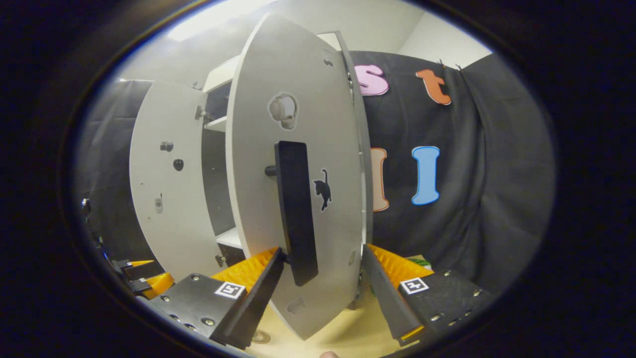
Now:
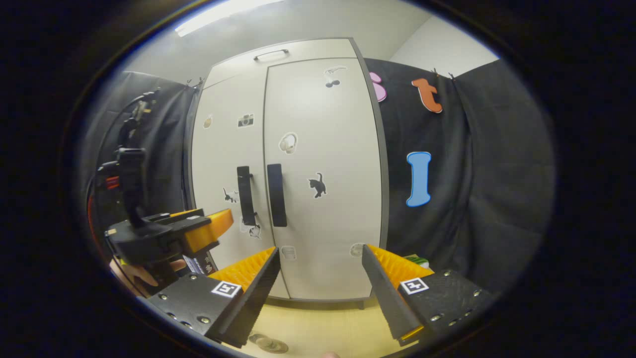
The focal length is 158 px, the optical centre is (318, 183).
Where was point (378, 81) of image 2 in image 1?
[380, 74]
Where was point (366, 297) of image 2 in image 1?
[353, 297]
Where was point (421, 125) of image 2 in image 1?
[428, 118]
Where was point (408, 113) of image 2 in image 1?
[413, 105]
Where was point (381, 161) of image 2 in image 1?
[362, 156]
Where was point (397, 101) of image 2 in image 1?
[400, 93]
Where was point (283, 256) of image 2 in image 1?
hidden
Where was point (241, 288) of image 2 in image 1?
on the gripper
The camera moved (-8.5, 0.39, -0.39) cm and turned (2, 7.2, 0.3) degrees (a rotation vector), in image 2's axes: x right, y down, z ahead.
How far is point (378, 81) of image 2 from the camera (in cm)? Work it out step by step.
In image 1: (380, 74)
Lens distortion: too large to triangulate
Depth ≈ 63.3 cm
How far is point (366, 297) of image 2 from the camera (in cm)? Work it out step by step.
In image 1: (353, 297)
Lens distortion: too large to triangulate
Depth ≈ 35.5 cm
